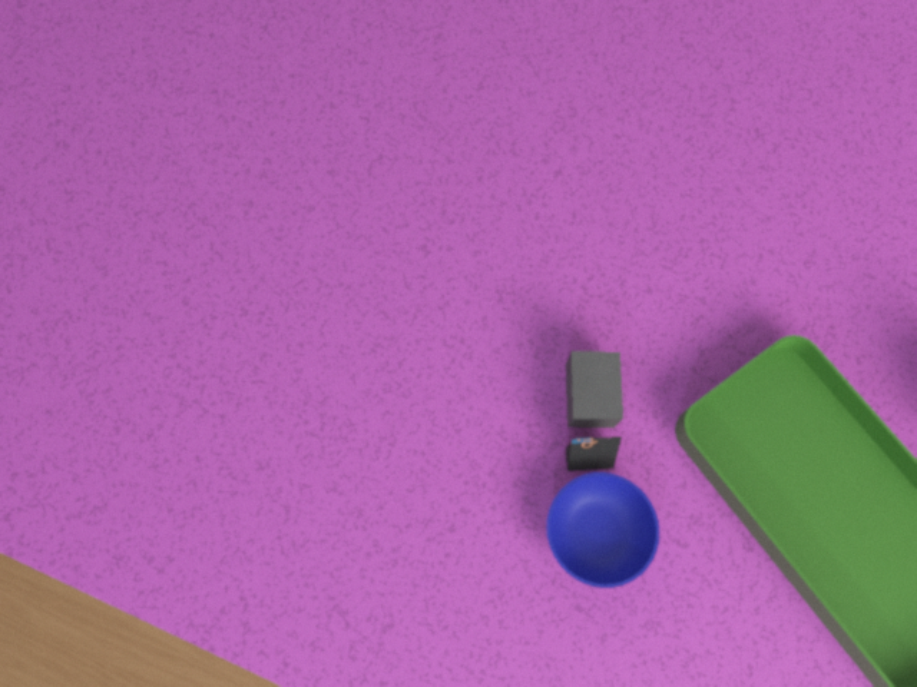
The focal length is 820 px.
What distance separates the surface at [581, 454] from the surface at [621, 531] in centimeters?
roughly 7.3 centimeters
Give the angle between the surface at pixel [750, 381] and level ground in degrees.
roughly 0°
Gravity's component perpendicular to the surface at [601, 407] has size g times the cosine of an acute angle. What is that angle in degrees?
roughly 0°
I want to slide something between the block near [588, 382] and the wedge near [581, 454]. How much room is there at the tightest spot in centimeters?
roughly 1.6 centimeters
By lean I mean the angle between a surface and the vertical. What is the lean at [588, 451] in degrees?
roughly 22°
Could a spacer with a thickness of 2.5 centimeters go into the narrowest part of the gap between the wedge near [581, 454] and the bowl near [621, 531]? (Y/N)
N
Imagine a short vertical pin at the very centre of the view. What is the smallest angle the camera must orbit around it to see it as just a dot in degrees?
roughly 16°
